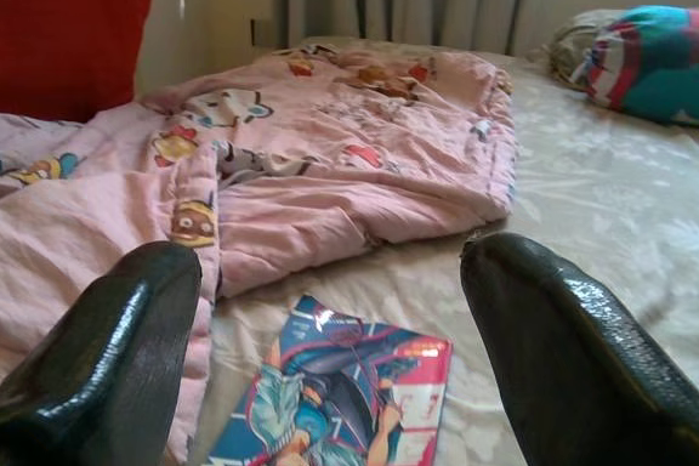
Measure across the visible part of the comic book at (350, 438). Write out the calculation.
Physical size ~ 14.7 cm
Edges: (240, 404), (431, 464)
Apparent size = sqrt((431 - 240)**2 + (464 - 404)**2) = 200 px
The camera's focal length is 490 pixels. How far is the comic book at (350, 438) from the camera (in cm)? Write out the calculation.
Depth = focal length * physical size / apparent size = 490 * 14.7 / 200 = 36.0 cm
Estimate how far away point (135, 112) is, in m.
0.85
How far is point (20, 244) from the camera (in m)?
0.41
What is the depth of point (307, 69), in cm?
111.2
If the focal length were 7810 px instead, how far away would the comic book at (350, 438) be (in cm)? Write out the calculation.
Depth = focal length * physical size / apparent size = 7810 * 14.7 / 200 = 574.0 cm
